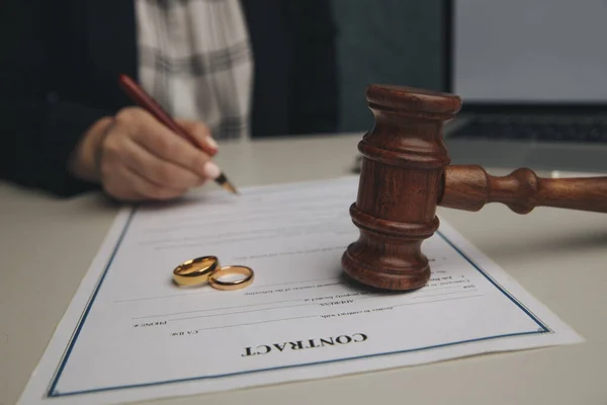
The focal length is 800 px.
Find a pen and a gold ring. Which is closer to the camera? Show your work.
Pen: pixel (167, 120), depth ≈ 52.6 cm
Gold ring: pixel (195, 270), depth ≈ 38.9 cm
Depths: 38.9 < 52.6
Closer: gold ring
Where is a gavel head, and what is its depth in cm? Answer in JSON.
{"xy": [399, 186], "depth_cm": 36.0}
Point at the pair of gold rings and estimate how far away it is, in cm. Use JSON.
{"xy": [211, 273], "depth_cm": 39.0}
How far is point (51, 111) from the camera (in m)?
0.583
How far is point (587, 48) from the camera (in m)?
0.603
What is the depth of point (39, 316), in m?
0.367
